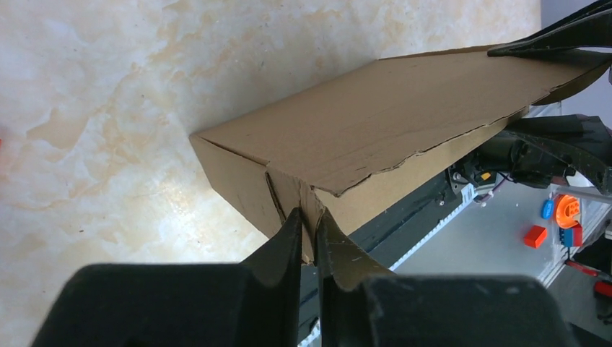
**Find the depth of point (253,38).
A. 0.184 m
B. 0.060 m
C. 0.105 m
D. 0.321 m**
D

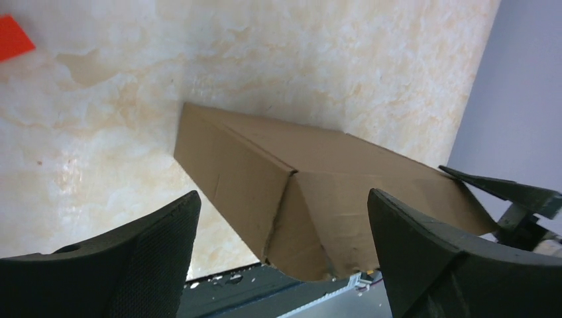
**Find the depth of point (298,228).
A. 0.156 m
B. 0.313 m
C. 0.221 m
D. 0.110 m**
A

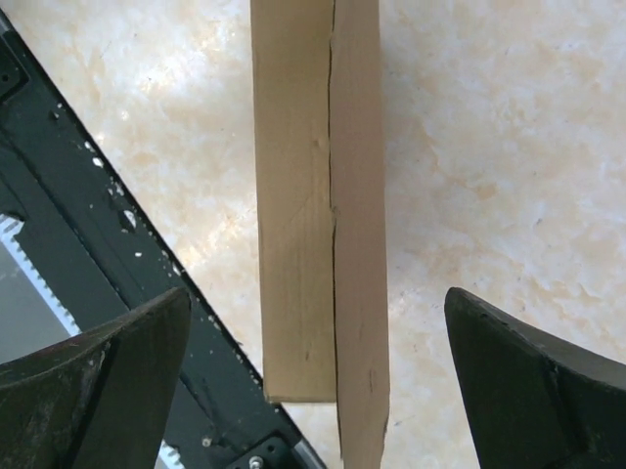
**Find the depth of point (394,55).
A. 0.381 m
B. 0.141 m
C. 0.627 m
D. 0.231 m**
A

